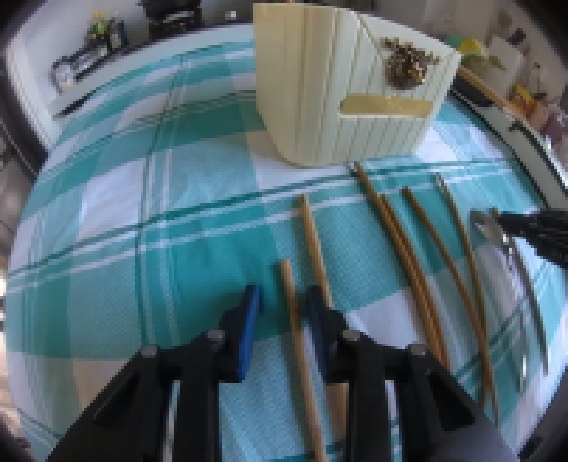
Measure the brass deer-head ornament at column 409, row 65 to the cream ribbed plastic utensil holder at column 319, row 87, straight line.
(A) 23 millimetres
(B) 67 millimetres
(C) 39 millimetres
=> B
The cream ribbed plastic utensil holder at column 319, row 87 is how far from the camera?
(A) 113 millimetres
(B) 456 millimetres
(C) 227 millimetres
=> A
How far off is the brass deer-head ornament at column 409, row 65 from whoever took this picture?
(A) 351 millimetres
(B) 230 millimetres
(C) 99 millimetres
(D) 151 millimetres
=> C
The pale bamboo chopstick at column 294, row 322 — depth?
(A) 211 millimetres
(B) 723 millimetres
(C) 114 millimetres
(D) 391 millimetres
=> C
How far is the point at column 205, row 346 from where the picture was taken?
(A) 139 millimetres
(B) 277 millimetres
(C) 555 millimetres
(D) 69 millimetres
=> D
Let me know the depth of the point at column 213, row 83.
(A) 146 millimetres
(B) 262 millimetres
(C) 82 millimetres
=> B
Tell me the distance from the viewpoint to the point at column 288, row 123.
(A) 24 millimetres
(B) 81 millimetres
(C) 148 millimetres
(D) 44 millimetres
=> C
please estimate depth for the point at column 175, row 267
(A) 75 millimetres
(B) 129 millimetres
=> B
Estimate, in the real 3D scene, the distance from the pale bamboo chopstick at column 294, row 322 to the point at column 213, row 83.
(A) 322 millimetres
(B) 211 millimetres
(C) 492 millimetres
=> A
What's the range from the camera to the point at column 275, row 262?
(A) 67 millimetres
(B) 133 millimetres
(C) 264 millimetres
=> B
